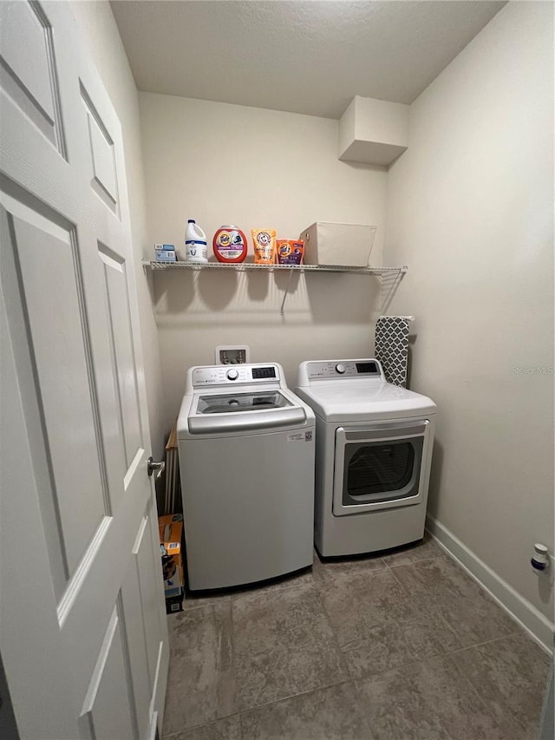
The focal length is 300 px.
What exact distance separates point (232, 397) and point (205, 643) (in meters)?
1.14

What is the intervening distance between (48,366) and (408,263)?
7.12 ft

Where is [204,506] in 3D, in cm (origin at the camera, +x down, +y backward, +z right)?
(64, -140, -34)

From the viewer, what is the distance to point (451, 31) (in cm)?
146

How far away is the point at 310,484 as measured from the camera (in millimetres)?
1526

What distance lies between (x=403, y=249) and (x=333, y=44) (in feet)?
3.81

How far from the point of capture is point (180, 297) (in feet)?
6.60

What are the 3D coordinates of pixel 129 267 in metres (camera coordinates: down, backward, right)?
(-0.32, -0.94, -0.47)

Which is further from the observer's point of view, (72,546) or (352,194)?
(352,194)

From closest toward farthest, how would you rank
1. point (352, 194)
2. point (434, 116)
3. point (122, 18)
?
point (122, 18)
point (434, 116)
point (352, 194)

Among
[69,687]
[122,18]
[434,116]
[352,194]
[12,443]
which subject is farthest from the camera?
[352,194]

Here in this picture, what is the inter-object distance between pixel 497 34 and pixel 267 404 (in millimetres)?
2112

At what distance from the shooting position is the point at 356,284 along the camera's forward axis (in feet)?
7.56

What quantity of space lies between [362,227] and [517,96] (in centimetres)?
82

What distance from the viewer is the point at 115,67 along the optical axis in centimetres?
131

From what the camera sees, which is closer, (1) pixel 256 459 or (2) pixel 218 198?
(1) pixel 256 459

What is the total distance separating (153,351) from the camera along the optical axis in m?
1.80

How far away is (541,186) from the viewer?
1.24 m

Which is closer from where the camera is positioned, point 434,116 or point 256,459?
point 256,459

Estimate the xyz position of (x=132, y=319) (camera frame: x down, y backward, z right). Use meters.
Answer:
(-0.16, -0.93, -0.45)

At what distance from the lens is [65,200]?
0.50 metres

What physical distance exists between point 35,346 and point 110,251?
1.46 ft

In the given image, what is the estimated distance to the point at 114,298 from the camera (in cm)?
76
